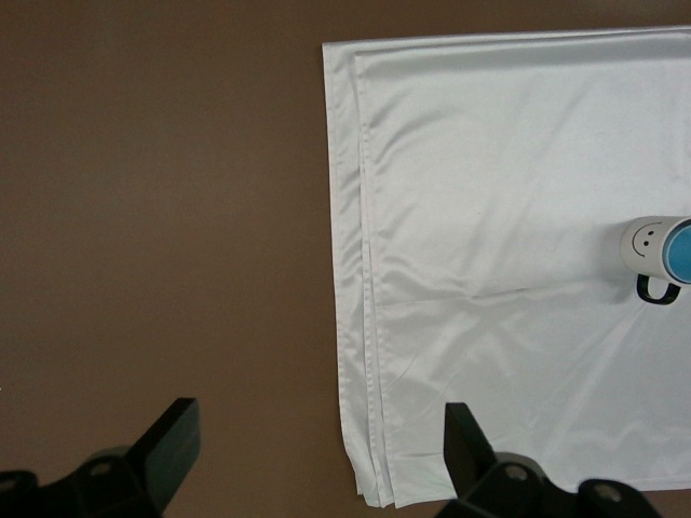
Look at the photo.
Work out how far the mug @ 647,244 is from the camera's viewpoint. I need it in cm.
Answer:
56.1 cm.
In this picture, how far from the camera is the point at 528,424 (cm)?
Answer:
65.6 cm.
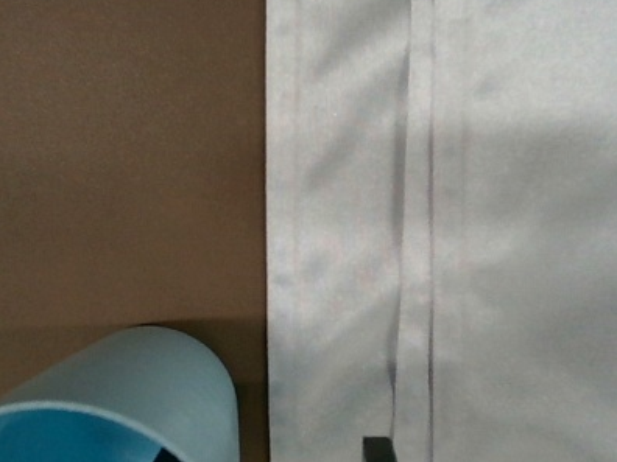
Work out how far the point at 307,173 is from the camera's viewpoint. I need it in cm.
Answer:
19.5 cm.
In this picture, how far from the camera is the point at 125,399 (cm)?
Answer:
13.2 cm.
